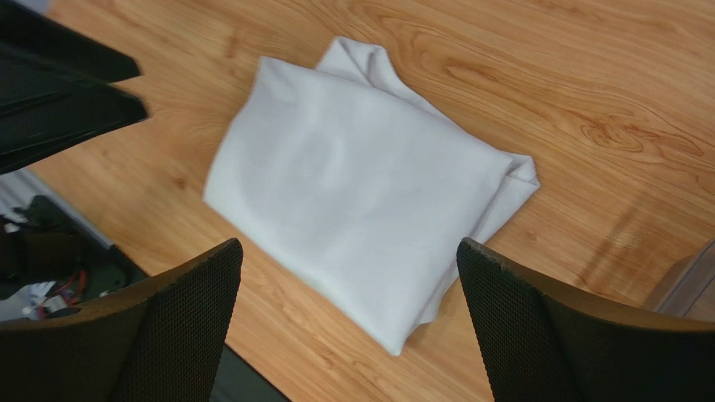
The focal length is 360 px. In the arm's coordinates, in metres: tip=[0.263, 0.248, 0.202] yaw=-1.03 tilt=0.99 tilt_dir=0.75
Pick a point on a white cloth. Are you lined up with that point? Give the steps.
White cloth: pixel (356, 183)
Where the gripper would land if it went straight down: (411, 234)
Gap right in the picture ≈ -0.050 m
Gap up in the picture ≈ 0.046 m
Picture right, in the arm's axes = (cos(yaw), sin(yaw)) = (cos(-1.03), sin(-1.03)) = (0.515, -0.857)
Picture up, in the arm's axes = (-sin(yaw), cos(yaw)) = (0.857, 0.515)
Move = gap right * picture right + gap up * picture up = -0.050 * (0.515, -0.857) + 0.046 * (0.857, 0.515) = (0.014, 0.067) m
Target = tip + move = (0.263, 0.248) + (0.014, 0.067) = (0.277, 0.315) m
Length of the move = sqrt(0.014^2 + 0.067^2) = 0.068 m
Lined up (within 0.02 m)? 0.068 >= 0.02, so no
